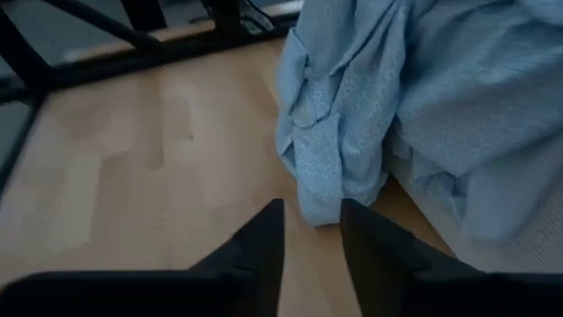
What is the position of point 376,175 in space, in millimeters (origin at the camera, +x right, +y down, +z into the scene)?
(81, 14, 247)

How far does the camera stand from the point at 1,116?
1.737ft

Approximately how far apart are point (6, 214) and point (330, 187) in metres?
0.399

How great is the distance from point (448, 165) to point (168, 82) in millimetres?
498

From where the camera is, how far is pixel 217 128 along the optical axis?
436 mm

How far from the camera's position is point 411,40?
184mm

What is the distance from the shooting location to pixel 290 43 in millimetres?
271

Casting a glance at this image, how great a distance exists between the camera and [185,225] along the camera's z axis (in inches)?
12.72

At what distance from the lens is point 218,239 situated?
12.09 inches

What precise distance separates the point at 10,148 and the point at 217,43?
392 mm

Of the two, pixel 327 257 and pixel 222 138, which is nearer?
pixel 327 257

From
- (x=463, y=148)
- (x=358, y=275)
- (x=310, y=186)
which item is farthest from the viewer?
(x=310, y=186)

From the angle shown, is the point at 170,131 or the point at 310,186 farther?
the point at 170,131

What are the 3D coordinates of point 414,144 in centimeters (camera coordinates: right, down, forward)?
(9.1, -1.0, 20.0)

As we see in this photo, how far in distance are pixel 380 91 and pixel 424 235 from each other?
17.3 centimetres

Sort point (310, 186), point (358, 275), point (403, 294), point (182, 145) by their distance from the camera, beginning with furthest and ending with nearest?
point (182, 145), point (310, 186), point (358, 275), point (403, 294)

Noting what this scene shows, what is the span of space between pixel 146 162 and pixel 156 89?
0.189 metres

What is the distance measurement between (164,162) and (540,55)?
1.269ft

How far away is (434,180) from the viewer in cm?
23.0

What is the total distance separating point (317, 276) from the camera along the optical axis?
270 millimetres

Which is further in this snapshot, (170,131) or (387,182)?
(170,131)

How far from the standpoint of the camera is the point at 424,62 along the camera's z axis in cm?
18.0

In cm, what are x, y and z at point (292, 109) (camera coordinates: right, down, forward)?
(1.1, -4.6, 27.3)
